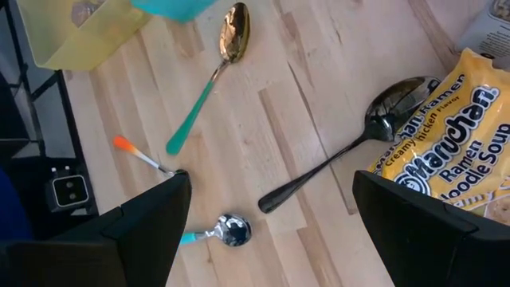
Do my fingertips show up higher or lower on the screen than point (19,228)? The fingertips are higher in the photo.
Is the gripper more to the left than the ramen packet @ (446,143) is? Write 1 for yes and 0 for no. 1
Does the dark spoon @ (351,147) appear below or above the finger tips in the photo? The dark spoon @ (351,147) appears above the finger tips in the photo.
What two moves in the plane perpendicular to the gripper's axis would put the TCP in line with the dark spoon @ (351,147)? Aligning the claw with the dark spoon @ (351,147) in the tool frame takes 8.4 centimetres right and 3.7 centimetres down.
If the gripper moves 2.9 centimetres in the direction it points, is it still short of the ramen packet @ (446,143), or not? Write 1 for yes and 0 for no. 1
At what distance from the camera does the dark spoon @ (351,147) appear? The camera is 25.0 centimetres from the dark spoon @ (351,147).
